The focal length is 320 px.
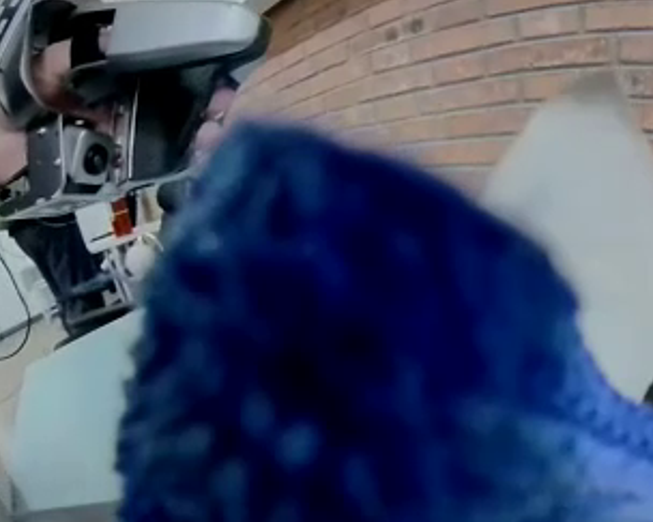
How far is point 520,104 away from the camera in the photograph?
0.51 metres

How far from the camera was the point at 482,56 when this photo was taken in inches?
21.24

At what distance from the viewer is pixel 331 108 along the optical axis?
901 millimetres

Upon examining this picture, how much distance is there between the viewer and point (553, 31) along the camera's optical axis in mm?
419

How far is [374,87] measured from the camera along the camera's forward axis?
0.77 meters

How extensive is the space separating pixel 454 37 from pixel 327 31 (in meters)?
0.40

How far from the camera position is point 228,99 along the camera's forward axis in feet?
0.61

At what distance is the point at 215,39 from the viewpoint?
146mm

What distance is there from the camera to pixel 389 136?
778mm

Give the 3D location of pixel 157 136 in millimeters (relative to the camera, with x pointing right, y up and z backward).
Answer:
(-104, 74, -195)

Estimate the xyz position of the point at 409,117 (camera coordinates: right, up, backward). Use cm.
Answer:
(17.8, 34.2, -72.1)

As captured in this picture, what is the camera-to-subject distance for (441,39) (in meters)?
0.59

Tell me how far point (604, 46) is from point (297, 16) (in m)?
0.85

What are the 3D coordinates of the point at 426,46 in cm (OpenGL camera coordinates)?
(18.9, 47.8, -62.8)

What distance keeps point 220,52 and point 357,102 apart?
753 millimetres

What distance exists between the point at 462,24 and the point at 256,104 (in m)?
0.82
